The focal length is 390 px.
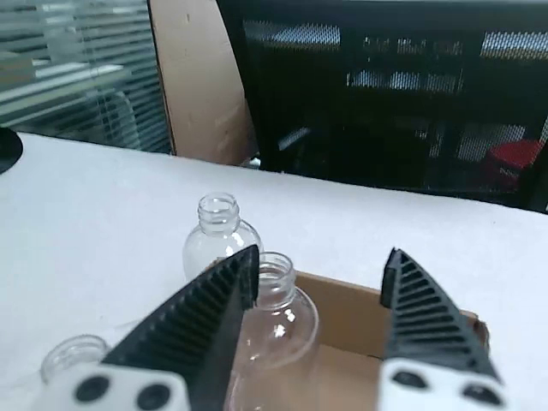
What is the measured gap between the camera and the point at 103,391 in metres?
0.07

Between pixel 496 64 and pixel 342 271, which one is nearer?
pixel 342 271

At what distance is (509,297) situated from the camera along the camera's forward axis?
12.48 inches

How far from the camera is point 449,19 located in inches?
19.06

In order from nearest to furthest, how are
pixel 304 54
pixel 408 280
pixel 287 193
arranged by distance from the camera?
pixel 408 280
pixel 287 193
pixel 304 54

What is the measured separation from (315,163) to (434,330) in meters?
0.66

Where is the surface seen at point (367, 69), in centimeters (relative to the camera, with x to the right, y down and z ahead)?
(13.4, -21.3, 60.4)

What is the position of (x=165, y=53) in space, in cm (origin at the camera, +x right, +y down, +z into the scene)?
(-42.0, -55.2, 140.4)

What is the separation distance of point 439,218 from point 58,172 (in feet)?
1.66

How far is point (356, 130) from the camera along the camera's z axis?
2.251 feet

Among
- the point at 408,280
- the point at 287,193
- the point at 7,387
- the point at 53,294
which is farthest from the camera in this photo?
the point at 287,193

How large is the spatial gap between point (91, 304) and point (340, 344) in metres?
0.21

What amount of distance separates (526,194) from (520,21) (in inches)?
12.19

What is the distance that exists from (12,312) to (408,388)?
348 mm

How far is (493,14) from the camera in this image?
18.04 inches

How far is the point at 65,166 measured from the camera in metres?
0.56

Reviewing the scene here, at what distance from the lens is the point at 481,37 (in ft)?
1.65

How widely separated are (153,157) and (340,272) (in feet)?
1.20

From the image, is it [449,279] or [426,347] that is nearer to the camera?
[426,347]

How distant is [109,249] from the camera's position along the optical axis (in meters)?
0.40

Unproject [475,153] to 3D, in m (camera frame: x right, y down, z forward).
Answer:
(0.320, -0.086, 0.640)

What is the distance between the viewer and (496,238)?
39.0 cm

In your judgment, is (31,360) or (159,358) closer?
(159,358)
